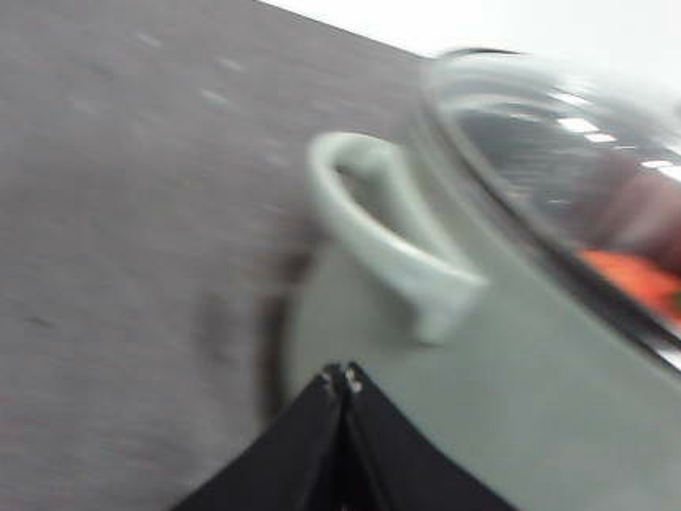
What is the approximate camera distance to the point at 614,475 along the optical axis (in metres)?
0.178

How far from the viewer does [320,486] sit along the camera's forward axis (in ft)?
0.324

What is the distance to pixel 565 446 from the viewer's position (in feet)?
0.598

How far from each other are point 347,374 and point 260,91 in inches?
18.24

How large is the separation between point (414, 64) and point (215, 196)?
0.453 meters

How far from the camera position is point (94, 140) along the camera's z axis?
40.3 centimetres

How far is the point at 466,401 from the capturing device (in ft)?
0.649

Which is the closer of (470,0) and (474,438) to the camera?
(474,438)

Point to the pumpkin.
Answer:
(656,293)

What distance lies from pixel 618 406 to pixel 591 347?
0.015 m

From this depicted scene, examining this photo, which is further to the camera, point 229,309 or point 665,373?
point 229,309

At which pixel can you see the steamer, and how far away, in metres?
(519, 386), 0.188 metres

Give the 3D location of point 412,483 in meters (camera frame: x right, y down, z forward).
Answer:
(0.009, 0.027, 0.087)

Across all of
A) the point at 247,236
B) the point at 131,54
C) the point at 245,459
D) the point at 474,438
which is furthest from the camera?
the point at 131,54

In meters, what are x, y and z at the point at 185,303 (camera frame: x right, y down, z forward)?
(-0.070, 0.022, 0.326)

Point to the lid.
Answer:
(614, 195)

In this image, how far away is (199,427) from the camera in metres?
0.274

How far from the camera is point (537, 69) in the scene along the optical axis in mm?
325

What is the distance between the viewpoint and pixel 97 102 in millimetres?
437

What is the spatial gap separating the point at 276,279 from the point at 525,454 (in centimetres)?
20.2
